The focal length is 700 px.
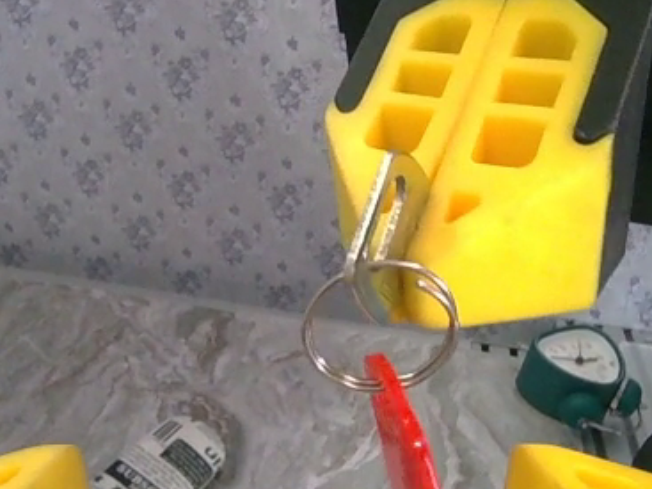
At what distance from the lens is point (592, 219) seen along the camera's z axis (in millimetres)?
115

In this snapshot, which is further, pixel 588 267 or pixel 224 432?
pixel 224 432

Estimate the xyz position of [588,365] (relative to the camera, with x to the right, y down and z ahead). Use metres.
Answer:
(0.234, 0.108, 0.640)

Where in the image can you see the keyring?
[381, 328]

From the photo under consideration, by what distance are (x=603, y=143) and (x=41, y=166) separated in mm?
783

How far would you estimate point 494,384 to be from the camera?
2.242ft

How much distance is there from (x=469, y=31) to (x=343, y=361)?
0.584 m

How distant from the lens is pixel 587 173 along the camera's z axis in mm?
109

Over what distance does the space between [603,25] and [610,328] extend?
712 mm

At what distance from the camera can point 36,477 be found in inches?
3.05

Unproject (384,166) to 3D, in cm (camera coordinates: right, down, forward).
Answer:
(0.9, -1.2, 10.5)

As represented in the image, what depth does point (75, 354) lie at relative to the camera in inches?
26.53

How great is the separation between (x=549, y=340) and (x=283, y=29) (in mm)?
390

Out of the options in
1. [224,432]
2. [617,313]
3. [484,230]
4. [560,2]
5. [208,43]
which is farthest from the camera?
[617,313]

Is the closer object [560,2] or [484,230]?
[484,230]

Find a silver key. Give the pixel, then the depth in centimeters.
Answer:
(381, 207), 10.7 centimeters

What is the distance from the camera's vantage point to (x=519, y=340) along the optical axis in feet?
2.519

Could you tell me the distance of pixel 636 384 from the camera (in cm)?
64.5

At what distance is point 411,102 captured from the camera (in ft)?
0.412

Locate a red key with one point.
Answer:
[414, 488]
